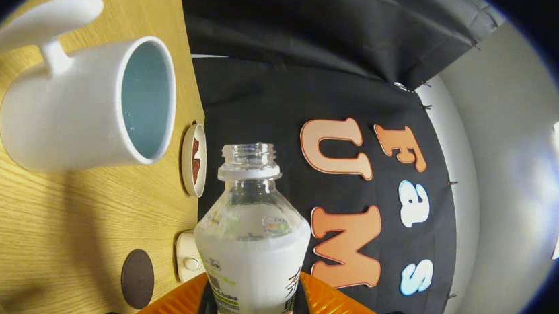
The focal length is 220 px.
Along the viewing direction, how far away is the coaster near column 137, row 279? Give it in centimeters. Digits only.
19.0

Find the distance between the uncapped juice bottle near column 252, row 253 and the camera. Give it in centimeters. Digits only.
7.7

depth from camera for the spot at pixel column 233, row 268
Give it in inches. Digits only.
3.1

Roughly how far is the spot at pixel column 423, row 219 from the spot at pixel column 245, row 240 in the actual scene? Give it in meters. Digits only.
1.059

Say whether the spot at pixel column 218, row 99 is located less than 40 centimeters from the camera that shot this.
No

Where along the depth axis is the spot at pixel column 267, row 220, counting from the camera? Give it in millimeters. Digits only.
88

